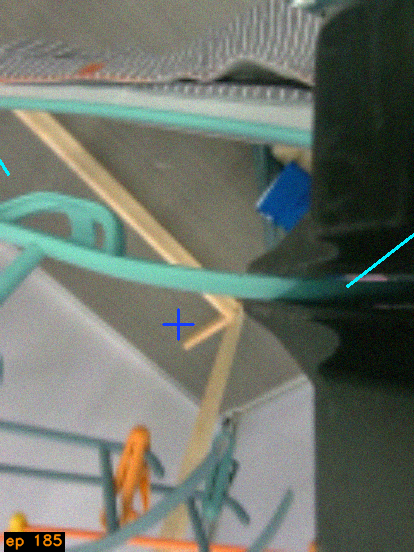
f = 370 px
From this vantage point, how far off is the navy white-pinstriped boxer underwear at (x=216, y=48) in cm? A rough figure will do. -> about 21 cm
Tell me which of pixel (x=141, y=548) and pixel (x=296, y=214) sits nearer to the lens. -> pixel (x=296, y=214)
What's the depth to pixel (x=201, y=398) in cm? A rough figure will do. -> about 79 cm
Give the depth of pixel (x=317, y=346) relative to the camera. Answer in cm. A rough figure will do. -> about 8 cm
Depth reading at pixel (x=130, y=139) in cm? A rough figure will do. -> about 54 cm
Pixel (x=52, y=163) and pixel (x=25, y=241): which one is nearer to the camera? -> pixel (x=25, y=241)
